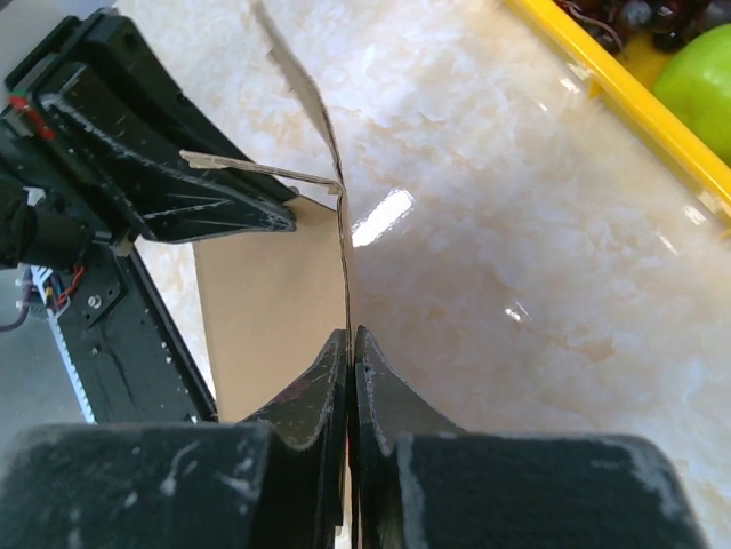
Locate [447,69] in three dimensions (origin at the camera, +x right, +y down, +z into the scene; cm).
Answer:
(6.8, -17.3, 36.9)

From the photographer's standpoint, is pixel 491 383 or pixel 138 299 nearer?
pixel 491 383

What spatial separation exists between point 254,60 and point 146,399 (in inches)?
14.11

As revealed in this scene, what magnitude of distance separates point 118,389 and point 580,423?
16.68 inches

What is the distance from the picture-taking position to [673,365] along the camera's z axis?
275 mm

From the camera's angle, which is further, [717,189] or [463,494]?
[717,189]

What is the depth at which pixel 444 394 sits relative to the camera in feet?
1.076

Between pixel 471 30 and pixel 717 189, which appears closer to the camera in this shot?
pixel 717 189

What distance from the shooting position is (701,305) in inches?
10.79

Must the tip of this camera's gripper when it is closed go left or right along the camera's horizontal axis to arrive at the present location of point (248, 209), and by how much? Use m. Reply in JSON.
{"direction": "left", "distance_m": 0.058}

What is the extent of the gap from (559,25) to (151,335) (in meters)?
0.436

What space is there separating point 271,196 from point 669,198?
0.836 feet

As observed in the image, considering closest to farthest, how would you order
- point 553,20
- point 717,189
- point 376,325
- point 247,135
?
point 717,189
point 553,20
point 376,325
point 247,135

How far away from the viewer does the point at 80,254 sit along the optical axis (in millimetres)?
499

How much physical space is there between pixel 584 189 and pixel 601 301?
7.9 centimetres

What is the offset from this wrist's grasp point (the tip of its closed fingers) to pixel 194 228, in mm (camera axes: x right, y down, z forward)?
(-92, -48, 102)

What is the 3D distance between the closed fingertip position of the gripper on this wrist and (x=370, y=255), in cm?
22.5

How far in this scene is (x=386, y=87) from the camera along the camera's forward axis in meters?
0.389

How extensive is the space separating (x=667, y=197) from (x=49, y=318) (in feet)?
2.025

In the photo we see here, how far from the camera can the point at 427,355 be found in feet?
1.107

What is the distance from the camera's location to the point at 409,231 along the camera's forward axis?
0.359 metres

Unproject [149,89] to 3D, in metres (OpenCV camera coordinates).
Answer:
(-0.100, -0.087, 0.205)

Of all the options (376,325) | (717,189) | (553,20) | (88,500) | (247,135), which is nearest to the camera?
(88,500)

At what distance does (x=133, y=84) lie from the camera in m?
0.201

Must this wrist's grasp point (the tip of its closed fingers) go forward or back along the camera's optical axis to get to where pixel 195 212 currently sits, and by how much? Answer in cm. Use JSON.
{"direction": "forward", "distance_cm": 9.0}

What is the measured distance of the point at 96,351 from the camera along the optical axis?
471 millimetres

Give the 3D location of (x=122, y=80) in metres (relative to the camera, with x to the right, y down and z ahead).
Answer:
(-0.110, -0.090, 0.201)
